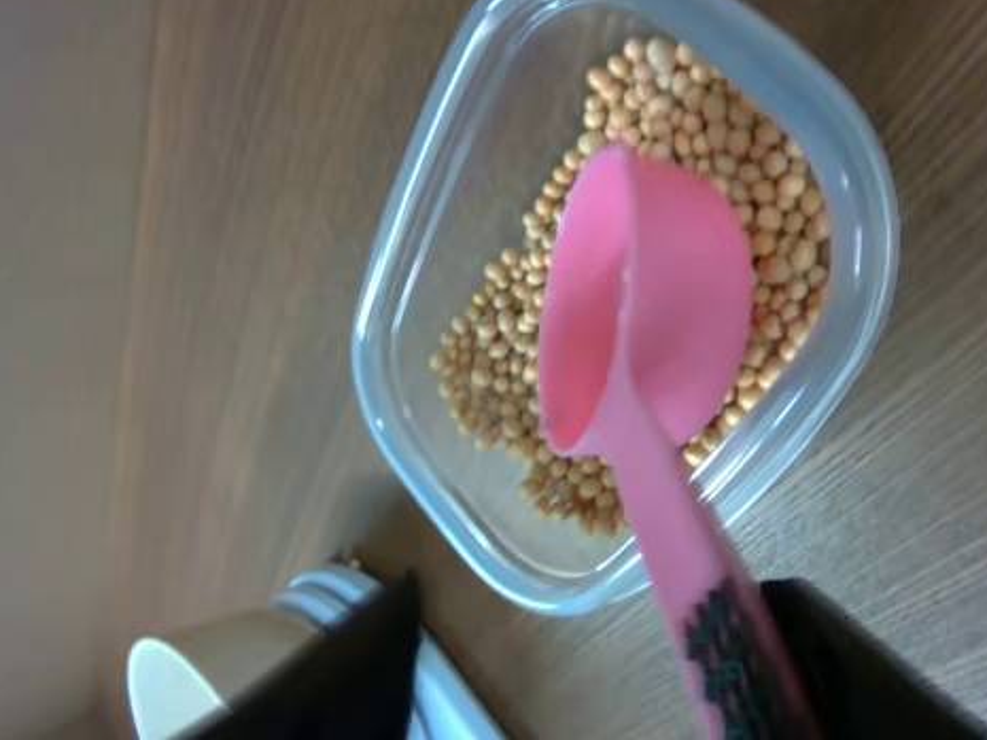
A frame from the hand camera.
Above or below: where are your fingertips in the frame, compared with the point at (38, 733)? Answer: Above
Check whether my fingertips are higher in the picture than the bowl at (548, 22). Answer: No
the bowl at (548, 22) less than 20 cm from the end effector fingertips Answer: Yes
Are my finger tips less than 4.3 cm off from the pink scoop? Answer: No
